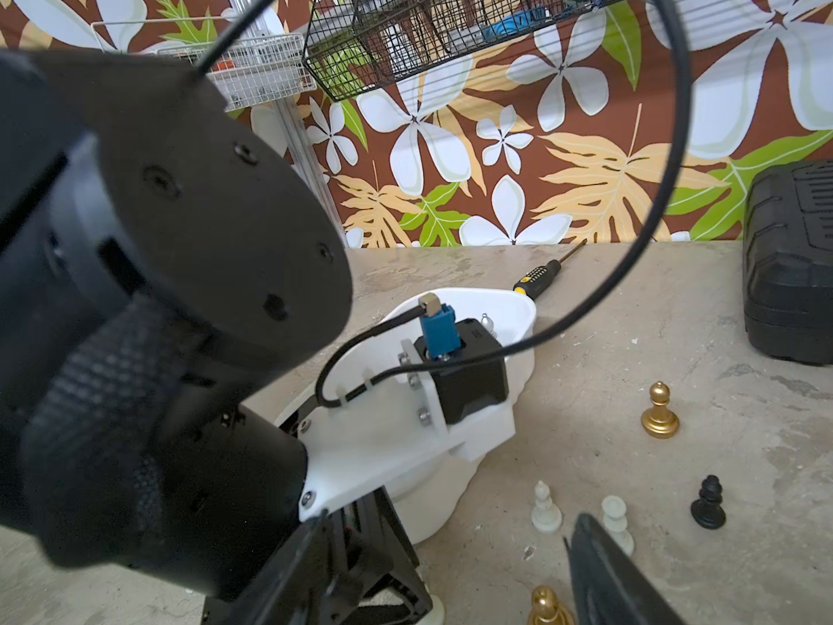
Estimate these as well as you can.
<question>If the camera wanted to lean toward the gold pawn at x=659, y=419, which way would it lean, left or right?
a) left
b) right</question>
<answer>b)</answer>
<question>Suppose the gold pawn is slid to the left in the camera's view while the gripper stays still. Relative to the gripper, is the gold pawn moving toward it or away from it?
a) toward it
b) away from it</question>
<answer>a)</answer>
